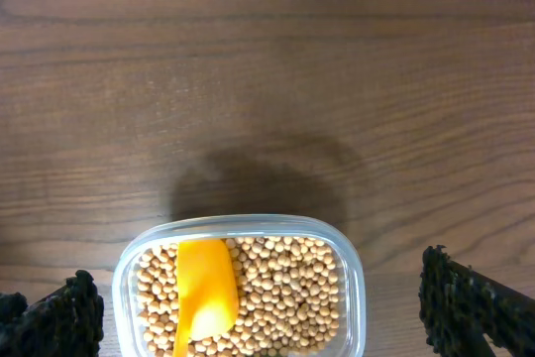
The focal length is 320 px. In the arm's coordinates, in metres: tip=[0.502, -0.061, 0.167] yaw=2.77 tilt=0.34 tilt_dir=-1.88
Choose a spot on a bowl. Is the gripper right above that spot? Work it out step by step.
Bowl: at (219, 227)
Spot straight below the gripper: (253, 218)
Offset right in the image ≈ -0.021 m
Offset up in the image ≈ -0.006 m
Image right, in the arm's axes = (cos(yaw), sin(yaw)) = (cos(2.77), sin(2.77)) = (-0.932, 0.363)
Image up, in the arm's axes = (-sin(yaw), cos(yaw)) = (-0.363, -0.932)
Move = offset right × image right + offset up × image up = -0.021 × (-0.932, 0.363) + (-0.006) × (-0.363, -0.932) = (0.022, -0.002) m
Target = tip + move = (0.502, -0.061) + (0.022, -0.002) = (0.524, -0.063) m
Distance to move = √(0.022² + (-0.002)²) = 0.022 m
Lined up (within 0.02 m)? 0.022 ≥ 0.02, so no
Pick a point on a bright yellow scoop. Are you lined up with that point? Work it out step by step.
Bright yellow scoop: at (206, 283)
Spot straight below the gripper: (253, 218)
Offset right in the image ≈ -0.029 m
Offset up in the image ≈ -0.039 m
Image right, in the arm's axes = (cos(yaw), sin(yaw)) = (cos(2.77), sin(2.77)) = (-0.932, 0.363)
Image up, in the arm's axes = (-sin(yaw), cos(yaw)) = (-0.363, -0.932)
Move = offset right × image right + offset up × image up = -0.029 × (-0.932, 0.363) + (-0.039) × (-0.363, -0.932) = (0.041, 0.026) m
Target = tip + move = (0.502, -0.061) + (0.041, 0.026) = (0.543, -0.035) m
Distance to move = √(0.041² + 0.026²) = 0.049 m
Lined up (within 0.02 m)? 0.049 ≥ 0.02, so no
